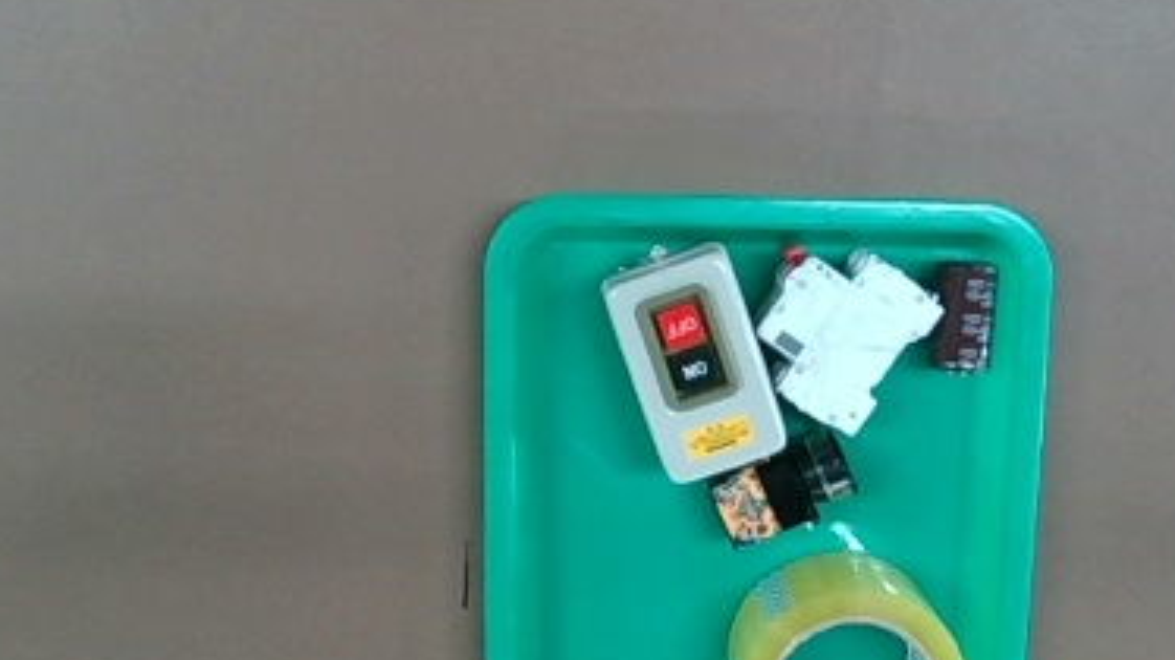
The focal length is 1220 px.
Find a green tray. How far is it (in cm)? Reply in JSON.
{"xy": [614, 579], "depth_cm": 61.2}
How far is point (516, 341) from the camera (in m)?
0.566
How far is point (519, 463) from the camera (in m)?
0.578
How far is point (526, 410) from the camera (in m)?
0.577
